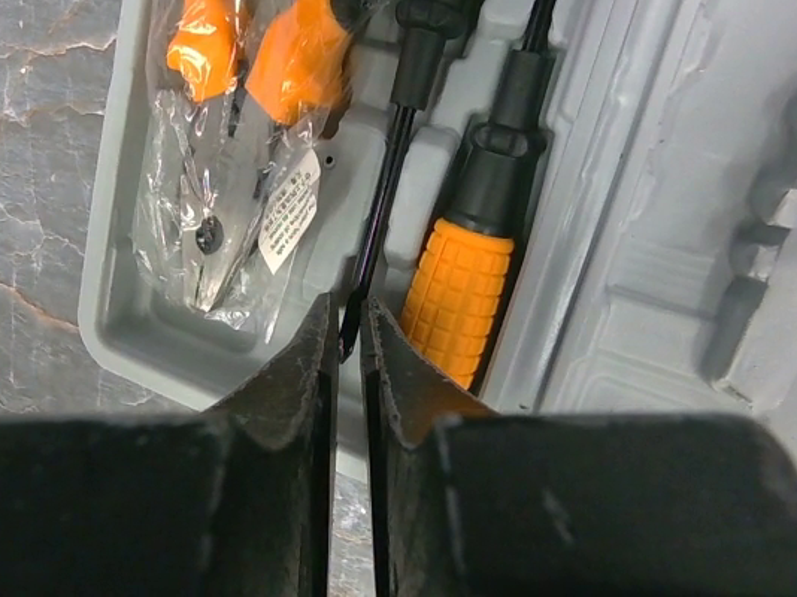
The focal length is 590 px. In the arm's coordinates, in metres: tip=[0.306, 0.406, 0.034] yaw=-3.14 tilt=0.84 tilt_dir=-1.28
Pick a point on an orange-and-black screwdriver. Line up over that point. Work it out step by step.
Orange-and-black screwdriver: at (457, 287)
Going straight down, the gripper lands at: (363, 300)
Gap right in the image ≈ 0.028 m
Gap up in the image ≈ 0.008 m
Image right, in the arm's axes = (cos(yaw), sin(yaw)) = (cos(-3.14), sin(-3.14)) = (-1.000, -0.002)
Image up, in the arm's axes = (-sin(yaw), cos(yaw)) = (0.002, -1.000)
Move = gap right × image right + gap up × image up = 0.028 × (-1.000, -0.002) + 0.008 × (0.002, -1.000) = (-0.028, -0.008) m
New position = tip + move = (0.306, 0.406) + (-0.028, -0.008) = (0.278, 0.398) m
Distance to move = √((-0.028)² + (-0.008)²) = 0.029 m
Lined up already (within 0.02 m)? 0.029 ≥ 0.02, so no
